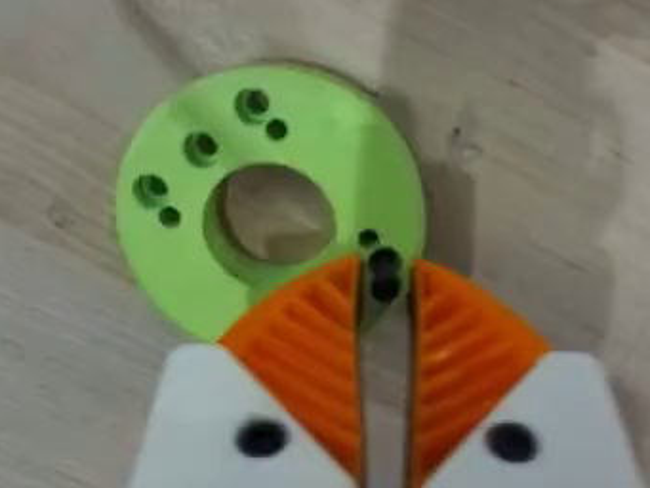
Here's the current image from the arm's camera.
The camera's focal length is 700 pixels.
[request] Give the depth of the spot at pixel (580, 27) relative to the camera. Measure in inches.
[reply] It's 7.5 inches away.
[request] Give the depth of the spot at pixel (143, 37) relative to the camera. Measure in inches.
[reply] It's 8.0 inches away.
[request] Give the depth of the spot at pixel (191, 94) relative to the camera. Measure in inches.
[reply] It's 7.4 inches away.
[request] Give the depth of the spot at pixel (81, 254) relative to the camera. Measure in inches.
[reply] It's 9.0 inches away.
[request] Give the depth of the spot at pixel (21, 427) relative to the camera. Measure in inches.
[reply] It's 10.0 inches away.
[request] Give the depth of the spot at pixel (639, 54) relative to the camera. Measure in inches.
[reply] It's 7.6 inches away.
